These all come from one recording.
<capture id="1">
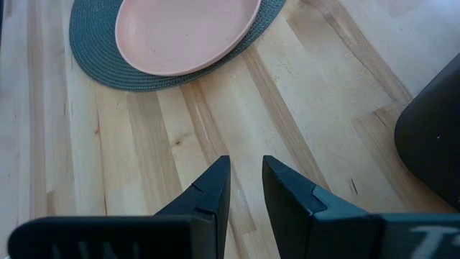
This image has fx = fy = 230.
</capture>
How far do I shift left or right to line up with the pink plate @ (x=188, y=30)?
Left 6.2 centimeters
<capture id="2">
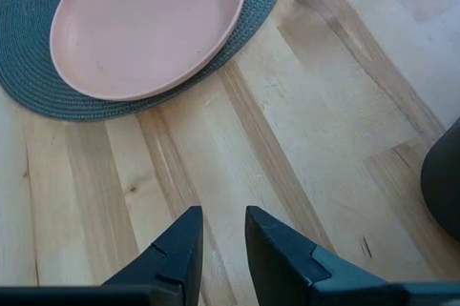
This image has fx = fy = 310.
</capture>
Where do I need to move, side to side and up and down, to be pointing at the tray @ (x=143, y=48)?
Left 6.5 centimeters and up 6.2 centimeters
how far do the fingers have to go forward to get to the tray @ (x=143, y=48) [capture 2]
Approximately 21.1 centimeters
